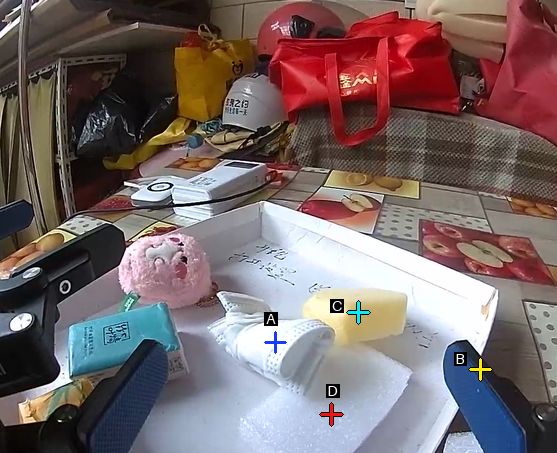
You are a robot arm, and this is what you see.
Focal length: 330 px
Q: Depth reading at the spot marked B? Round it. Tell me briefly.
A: Its depth is about 8 centimeters.
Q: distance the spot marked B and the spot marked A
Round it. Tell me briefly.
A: It's about 10 centimeters.
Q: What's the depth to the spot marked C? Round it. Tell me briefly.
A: About 19 centimeters.
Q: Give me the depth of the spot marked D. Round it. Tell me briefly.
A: 14 centimeters from the camera.
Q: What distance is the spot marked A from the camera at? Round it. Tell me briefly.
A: Close to 16 centimeters.
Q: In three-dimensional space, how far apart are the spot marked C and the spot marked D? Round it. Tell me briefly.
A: Around 6 centimeters, point to point.
